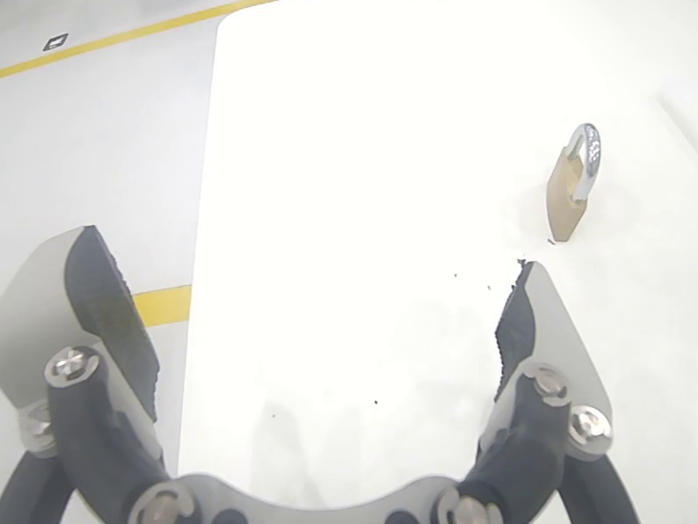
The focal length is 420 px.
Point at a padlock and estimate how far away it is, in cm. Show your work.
Location: (578, 166)
Endpoints: (553, 235), (591, 124)
Span in the image = √((591 − 553)² + (235 − 124)²) = 117 px
Real span ≈ 6.6 cm
Distance from the camera = focal length × real span / span in the image = 420 × 6.6 / 117 = 23.7 cm
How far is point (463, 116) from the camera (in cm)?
31.4
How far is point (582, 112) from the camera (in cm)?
29.3
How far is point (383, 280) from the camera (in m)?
0.258
